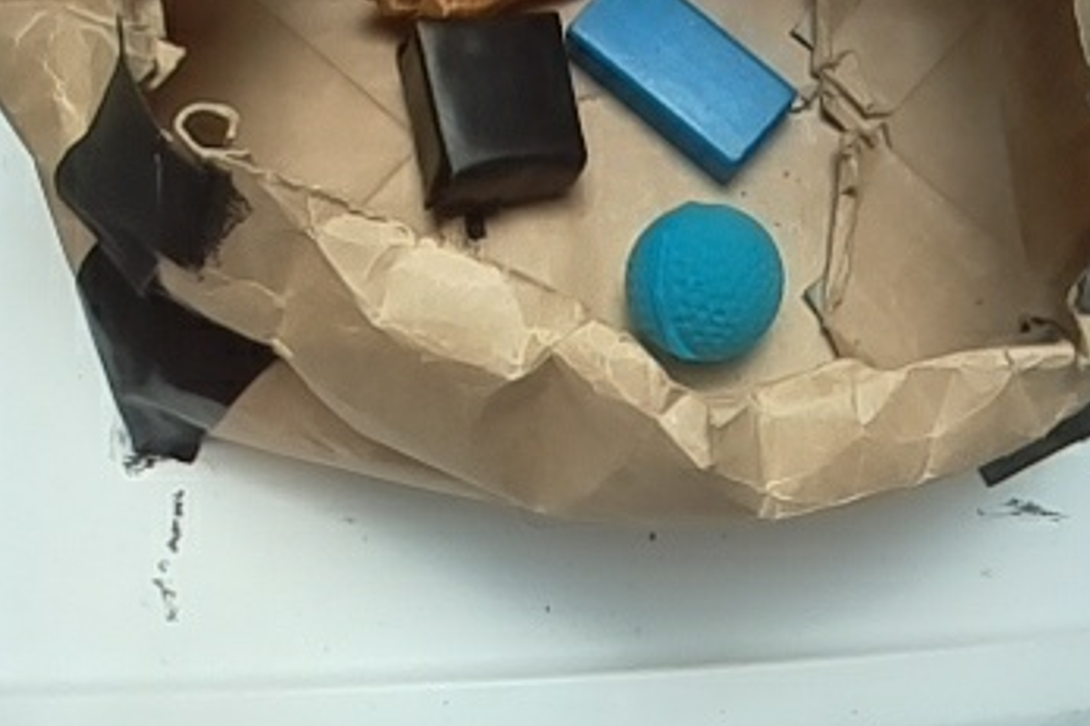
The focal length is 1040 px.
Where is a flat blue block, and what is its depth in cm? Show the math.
Location: (680, 70)
Edge pixels: (641, 114), (718, 23)
Span in pixels = sqrt((718 - 641)**2 + (114 - 23)**2) = 119 px
Real span ~ 3.3 cm
Depth = focal length * real span / span in pixels = 1040 * 3.3 / 119 = 28.8 cm
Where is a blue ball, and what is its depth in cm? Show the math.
Location: (708, 284)
Edge pixels: (705, 205), (705, 366)
Span in pixels = 366 - 205 = 161 px
Real span ~ 4.2 cm
Depth = focal length * real span / span in pixels = 1040 * 4.2 / 161 = 27.1 cm
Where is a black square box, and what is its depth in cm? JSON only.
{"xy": [494, 111], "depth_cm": 27.3}
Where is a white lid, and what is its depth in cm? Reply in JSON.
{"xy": [585, 623], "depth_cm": 28.5}
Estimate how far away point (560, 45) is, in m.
0.28
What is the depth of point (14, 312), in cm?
29.3
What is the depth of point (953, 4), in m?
0.30
